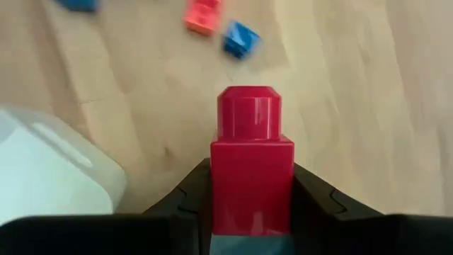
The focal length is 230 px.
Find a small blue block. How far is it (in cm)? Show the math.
Location: (241, 39)
Edge pixels: (231, 54), (247, 27)
Size in pixels = sqrt((247 - 231)^2 + (54 - 27)^2) = 31 px
Physical size: about 3.2 cm
Depth = focal length * physical size / size in pixels = 230 * 3.2 / 31 = 23.7 cm
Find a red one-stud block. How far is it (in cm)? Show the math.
Location: (252, 151)
Edge pixels: (252, 86), (252, 235)
Size in pixels = 235 - 86 = 149 px
Physical size: about 5.6 cm
Depth = focal length * physical size / size in pixels = 230 * 5.6 / 149 = 8.6 cm
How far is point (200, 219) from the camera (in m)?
0.066
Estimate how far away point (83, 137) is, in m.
0.242
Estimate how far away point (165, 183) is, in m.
0.257
